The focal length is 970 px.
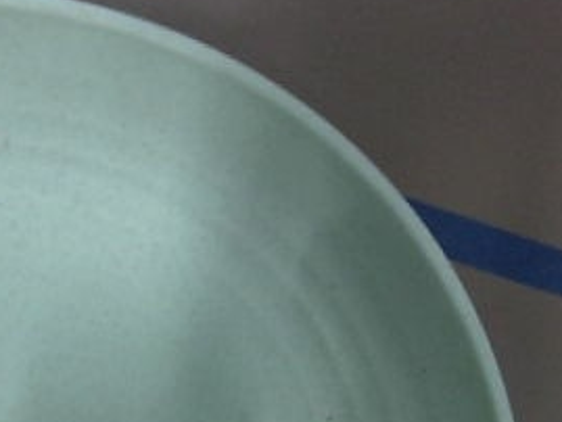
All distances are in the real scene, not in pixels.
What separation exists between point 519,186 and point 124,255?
85 mm

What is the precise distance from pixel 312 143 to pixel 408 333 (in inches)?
1.62

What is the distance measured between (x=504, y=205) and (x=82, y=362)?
3.69 inches

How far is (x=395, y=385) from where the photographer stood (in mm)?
187

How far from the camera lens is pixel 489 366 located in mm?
176

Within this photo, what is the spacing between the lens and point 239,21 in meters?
0.193

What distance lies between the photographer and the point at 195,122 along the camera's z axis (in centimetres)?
17.3

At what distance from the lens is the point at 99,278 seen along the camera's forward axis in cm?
18.1

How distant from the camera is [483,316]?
0.204 m

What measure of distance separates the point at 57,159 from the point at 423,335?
0.246 ft

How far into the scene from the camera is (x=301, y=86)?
0.196m

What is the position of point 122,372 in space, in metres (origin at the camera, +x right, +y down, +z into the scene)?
(-0.030, 0.031, 0.182)

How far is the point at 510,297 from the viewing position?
0.676 feet

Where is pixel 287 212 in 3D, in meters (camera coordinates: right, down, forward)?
(0.001, 0.000, 0.181)

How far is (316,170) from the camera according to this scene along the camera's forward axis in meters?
0.174

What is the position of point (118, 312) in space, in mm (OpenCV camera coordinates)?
(-31, 19, 182)

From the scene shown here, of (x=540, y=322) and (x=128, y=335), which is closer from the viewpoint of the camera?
(x=128, y=335)

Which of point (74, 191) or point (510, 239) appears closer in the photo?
point (74, 191)

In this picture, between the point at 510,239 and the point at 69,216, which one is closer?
the point at 69,216

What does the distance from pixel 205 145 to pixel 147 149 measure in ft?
0.036

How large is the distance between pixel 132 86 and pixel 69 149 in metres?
0.018
